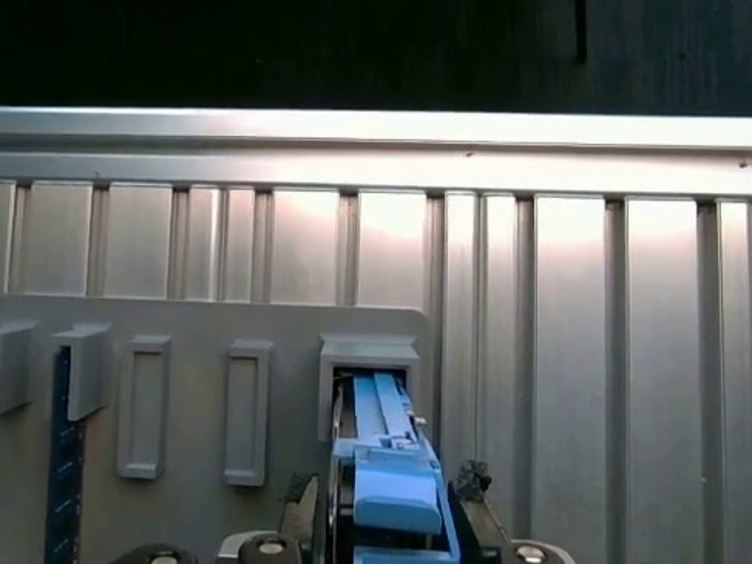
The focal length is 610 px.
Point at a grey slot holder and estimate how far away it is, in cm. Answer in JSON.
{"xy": [249, 356], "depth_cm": 26.2}
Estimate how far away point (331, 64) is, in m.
1.07
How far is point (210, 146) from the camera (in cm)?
28.4
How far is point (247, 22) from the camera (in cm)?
109.0
